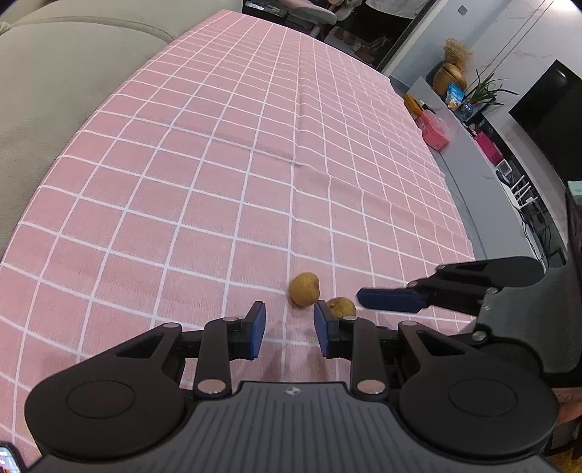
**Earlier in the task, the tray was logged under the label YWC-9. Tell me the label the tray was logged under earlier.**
The tray was logged under the label YWC-9.

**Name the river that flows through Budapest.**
The Danube

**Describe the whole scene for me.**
A black gripper reaches over a surface covered with a pink and white checked cloth, with two small round brown objects close to its jaws. A pale cushioned surface is on the left. In the background on the right are a plant, a pink item and other household things on a light-coloured surface.

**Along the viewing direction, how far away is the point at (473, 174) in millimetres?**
Depth: 1503 millimeters.

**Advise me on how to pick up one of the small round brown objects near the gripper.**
Close the jaws gently around its middle, since it is round and could roll away.

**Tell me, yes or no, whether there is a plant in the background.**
Yes, there is a green plant near the upper right.

